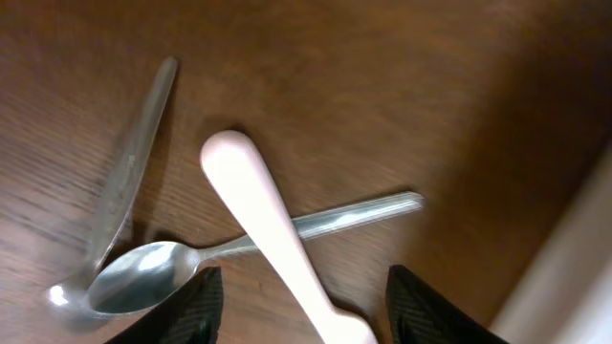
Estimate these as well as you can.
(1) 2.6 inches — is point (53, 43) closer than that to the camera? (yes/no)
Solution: no
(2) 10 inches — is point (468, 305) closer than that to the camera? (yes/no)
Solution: yes
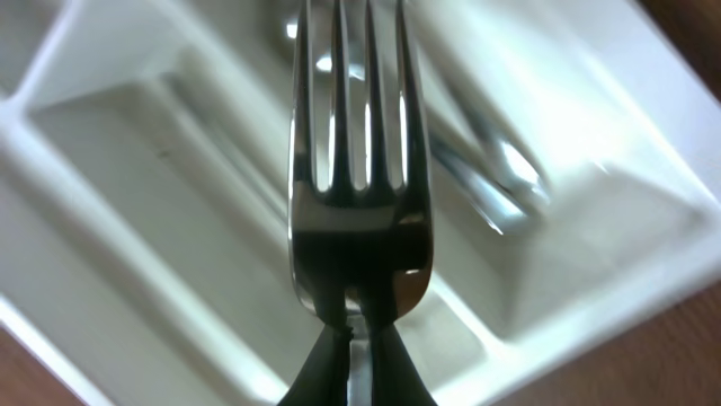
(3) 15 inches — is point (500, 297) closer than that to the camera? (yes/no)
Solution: yes
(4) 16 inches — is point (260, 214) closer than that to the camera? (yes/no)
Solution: yes
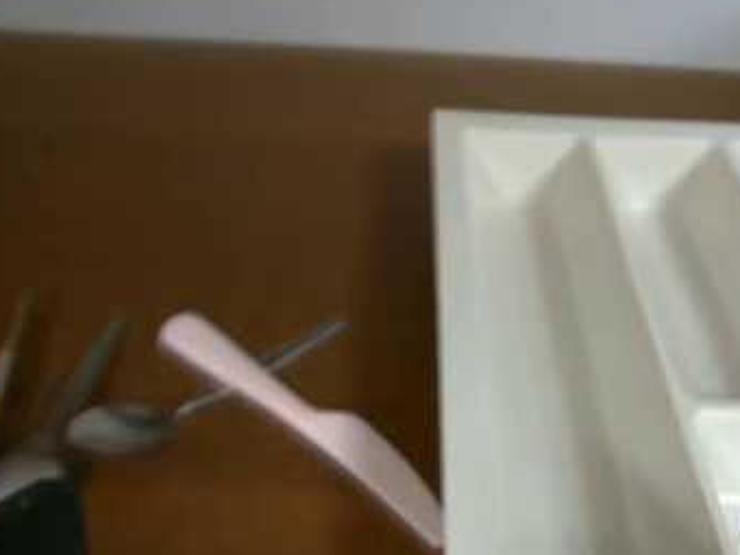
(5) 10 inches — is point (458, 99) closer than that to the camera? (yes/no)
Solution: no
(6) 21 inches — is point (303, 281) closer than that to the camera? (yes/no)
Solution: yes
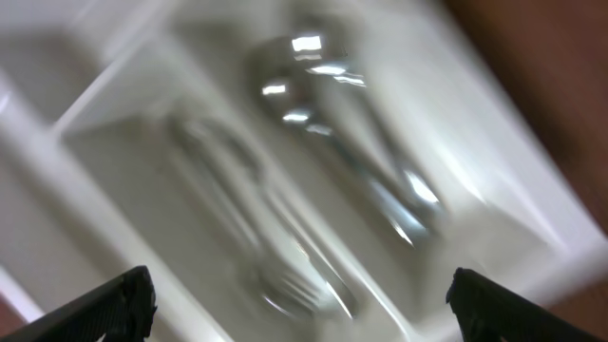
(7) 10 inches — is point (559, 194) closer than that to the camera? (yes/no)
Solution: yes
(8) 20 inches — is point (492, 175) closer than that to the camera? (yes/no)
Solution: yes
